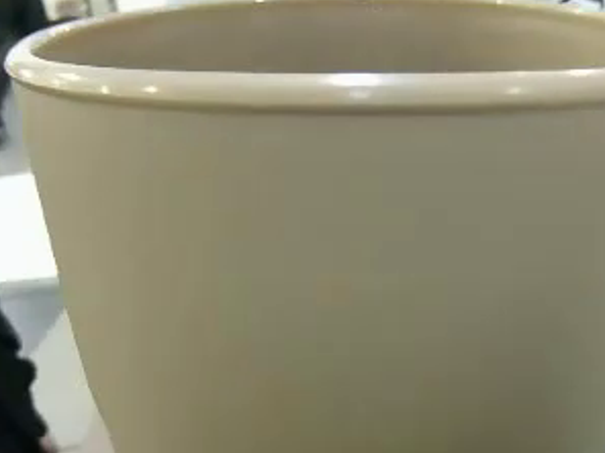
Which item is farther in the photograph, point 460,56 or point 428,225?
point 460,56

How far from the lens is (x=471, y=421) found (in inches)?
2.64

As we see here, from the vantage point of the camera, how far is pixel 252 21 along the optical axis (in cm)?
11.5

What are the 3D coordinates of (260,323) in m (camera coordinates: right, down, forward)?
(-0.004, 0.008, 0.063)

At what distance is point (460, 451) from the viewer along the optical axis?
0.225 ft

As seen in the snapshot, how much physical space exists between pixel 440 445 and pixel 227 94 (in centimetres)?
3.8

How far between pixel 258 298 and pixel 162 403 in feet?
0.061

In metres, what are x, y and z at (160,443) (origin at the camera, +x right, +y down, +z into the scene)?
(-0.015, 0.023, 0.076)

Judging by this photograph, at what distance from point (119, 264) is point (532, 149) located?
3.7 cm

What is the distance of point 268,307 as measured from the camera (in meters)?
0.062

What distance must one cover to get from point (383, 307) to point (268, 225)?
0.012 m

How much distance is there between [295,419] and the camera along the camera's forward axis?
67mm

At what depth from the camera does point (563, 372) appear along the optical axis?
68 mm

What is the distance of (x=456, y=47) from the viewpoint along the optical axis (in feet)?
0.379

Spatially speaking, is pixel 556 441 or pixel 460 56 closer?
pixel 556 441

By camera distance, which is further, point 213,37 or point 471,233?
point 213,37

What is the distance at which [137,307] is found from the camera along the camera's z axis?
2.65 inches

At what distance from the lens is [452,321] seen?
0.062 metres

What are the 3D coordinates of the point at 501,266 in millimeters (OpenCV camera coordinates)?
(17, 3, 60)
